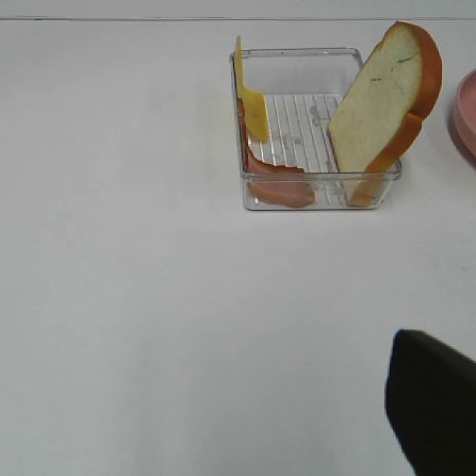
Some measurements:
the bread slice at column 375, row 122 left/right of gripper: Right.
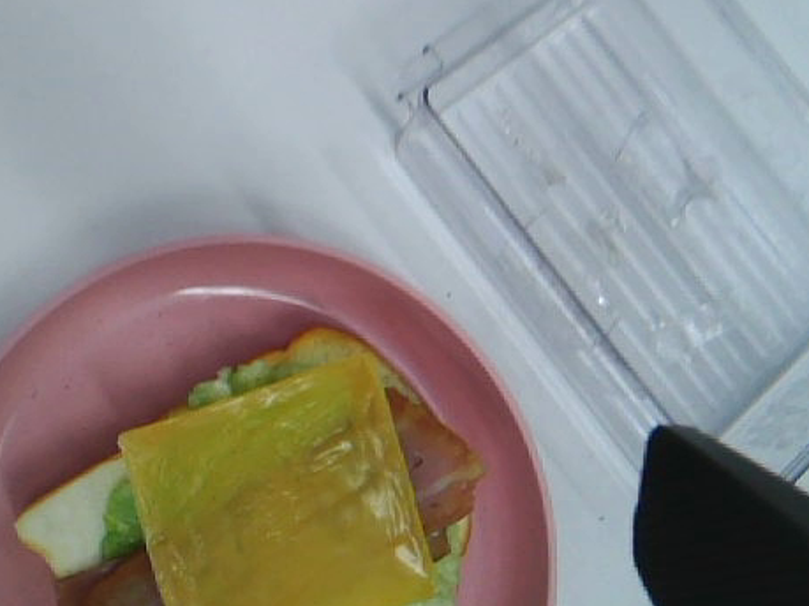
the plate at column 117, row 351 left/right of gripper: Left.
